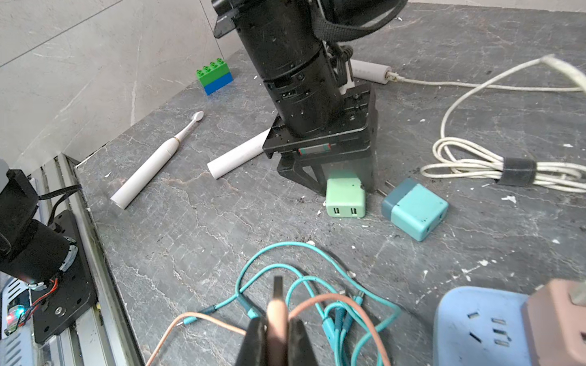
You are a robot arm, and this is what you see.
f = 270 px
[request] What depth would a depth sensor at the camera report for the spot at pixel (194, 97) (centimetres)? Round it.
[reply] The distance from the camera to the spot at pixel (194, 97) comes out to 57cm.
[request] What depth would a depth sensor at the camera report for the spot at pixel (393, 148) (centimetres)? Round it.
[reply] The distance from the camera to the spot at pixel (393, 148) comes out to 35cm.
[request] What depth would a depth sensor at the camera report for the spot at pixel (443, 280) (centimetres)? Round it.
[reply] The distance from the camera to the spot at pixel (443, 280) comes out to 25cm.
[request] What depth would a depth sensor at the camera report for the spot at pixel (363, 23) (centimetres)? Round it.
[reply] The distance from the camera to the spot at pixel (363, 23) comes out to 18cm.
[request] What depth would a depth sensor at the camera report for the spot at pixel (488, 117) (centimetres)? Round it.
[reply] The distance from the camera to the spot at pixel (488, 117) comes out to 34cm.
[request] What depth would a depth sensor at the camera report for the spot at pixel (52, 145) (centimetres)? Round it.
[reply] The distance from the camera to the spot at pixel (52, 145) comes out to 55cm.
